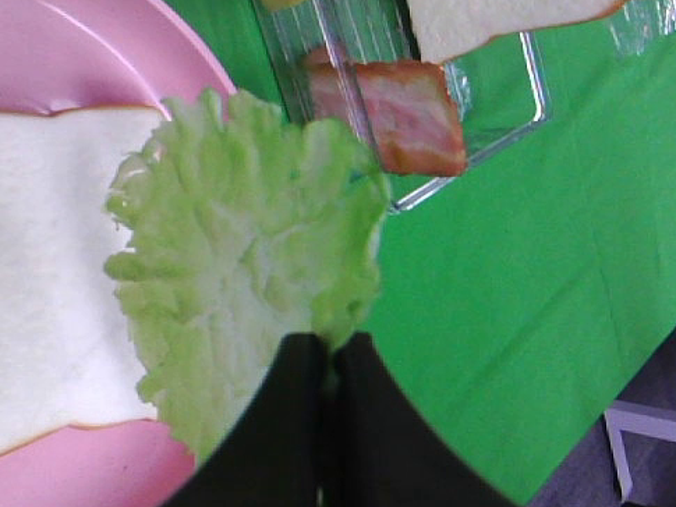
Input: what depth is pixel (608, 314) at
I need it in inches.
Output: Approximately 20 in.
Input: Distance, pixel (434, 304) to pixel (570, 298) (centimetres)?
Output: Approximately 14 cm.
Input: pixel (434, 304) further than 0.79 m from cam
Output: Nope.
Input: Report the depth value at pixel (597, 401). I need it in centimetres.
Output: Approximately 49 cm.
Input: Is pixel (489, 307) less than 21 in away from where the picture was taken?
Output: Yep.
